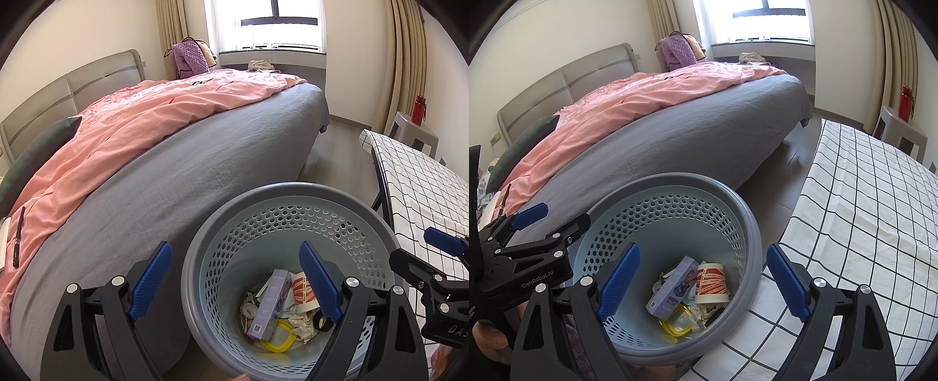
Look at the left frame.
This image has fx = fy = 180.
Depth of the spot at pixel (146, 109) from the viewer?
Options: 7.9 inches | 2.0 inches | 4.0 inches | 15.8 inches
15.8 inches
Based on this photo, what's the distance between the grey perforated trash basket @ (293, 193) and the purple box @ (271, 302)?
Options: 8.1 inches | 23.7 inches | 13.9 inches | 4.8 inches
8.1 inches
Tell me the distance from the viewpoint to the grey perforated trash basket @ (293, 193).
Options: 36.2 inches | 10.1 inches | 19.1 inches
10.1 inches
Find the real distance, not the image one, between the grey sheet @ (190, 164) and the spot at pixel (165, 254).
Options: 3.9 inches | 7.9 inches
7.9 inches
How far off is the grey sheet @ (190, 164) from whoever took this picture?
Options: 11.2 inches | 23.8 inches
11.2 inches
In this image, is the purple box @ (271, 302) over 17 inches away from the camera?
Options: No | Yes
No
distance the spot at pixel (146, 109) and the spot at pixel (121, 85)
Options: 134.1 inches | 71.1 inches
71.1 inches
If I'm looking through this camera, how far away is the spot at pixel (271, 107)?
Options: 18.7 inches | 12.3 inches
18.7 inches
